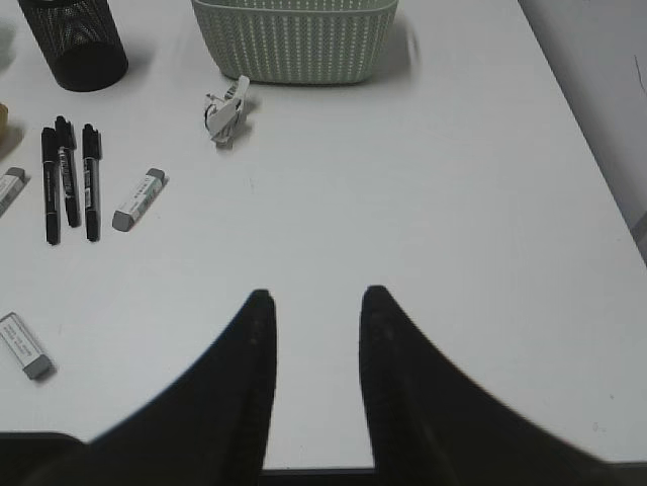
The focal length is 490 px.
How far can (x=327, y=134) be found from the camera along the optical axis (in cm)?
48.7

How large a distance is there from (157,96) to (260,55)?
0.379ft

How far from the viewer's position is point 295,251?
402 mm

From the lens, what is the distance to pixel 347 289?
0.382m

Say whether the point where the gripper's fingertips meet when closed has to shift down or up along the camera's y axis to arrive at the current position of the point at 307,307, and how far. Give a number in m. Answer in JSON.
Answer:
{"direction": "down", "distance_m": 0.036}

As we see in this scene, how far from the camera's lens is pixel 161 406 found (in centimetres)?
7.2

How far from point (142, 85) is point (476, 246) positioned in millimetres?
376

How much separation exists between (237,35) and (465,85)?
24.4cm

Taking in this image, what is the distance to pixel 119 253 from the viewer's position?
0.397 m

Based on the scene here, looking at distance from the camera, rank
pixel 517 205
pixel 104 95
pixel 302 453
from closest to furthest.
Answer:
pixel 302 453
pixel 517 205
pixel 104 95

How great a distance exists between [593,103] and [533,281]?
9.51 inches

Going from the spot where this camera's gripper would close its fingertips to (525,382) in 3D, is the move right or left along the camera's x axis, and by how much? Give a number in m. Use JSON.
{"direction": "right", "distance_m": 0.137}

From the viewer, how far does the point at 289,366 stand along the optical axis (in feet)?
1.134

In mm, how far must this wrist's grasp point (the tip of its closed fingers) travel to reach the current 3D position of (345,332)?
246

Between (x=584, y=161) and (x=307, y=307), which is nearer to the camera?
(x=307, y=307)

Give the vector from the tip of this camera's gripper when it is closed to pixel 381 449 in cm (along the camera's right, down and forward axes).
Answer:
(1.2, 1.8, -2.5)

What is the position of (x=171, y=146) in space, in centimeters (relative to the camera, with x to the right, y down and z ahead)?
(-14.7, -7.5, 47.2)

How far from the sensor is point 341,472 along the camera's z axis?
30.9cm

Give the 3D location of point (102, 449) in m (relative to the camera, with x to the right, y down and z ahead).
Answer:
(-0.027, 0.027, 0.060)

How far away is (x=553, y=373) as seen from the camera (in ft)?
1.138

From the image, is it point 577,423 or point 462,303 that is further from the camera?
point 462,303

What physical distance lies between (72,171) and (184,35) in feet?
0.737

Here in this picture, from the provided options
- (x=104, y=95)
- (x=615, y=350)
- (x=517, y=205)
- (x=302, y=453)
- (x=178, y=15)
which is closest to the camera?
(x=302, y=453)

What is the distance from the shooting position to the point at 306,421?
324 mm

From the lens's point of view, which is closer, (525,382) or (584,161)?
(525,382)

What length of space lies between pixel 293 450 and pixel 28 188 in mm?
319

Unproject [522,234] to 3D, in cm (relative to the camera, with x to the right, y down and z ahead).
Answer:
(16.3, 0.8, 41.7)
